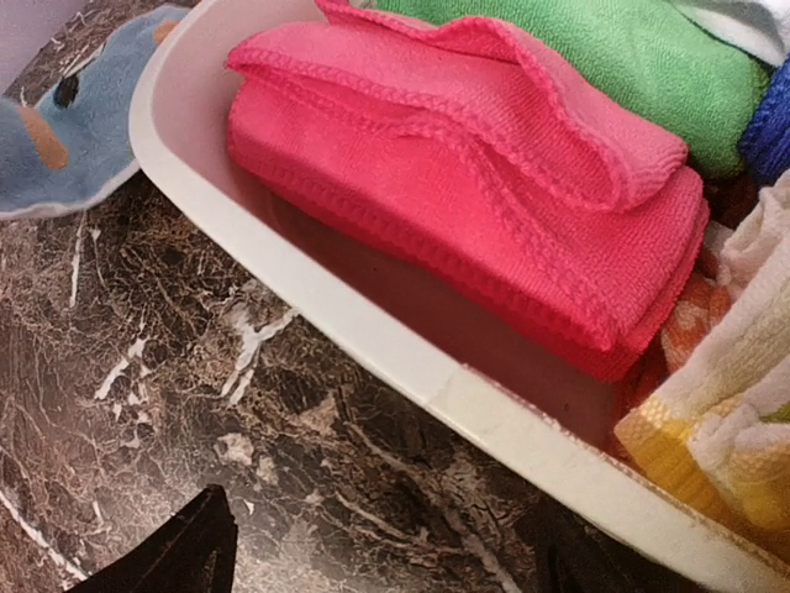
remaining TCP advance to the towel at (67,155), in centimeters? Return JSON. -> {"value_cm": 13.7}
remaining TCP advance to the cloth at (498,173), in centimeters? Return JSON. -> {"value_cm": 3.1}
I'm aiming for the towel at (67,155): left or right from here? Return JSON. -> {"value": "left"}
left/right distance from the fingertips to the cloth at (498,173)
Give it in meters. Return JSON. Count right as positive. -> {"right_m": 0.025}
